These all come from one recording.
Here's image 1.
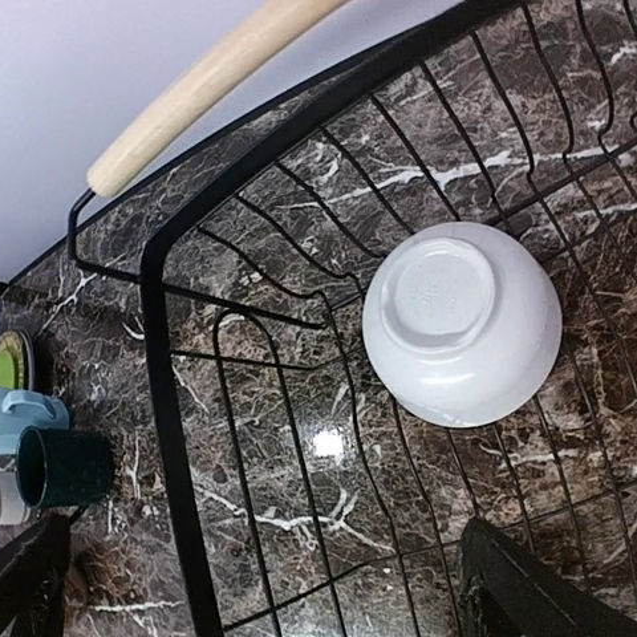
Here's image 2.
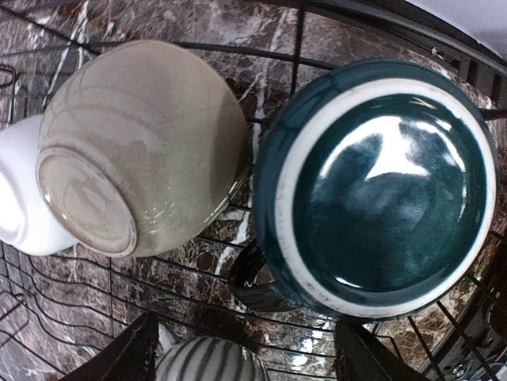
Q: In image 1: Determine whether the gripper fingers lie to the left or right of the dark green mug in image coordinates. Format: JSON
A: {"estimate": "right"}
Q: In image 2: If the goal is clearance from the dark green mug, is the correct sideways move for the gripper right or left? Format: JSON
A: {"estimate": "left"}
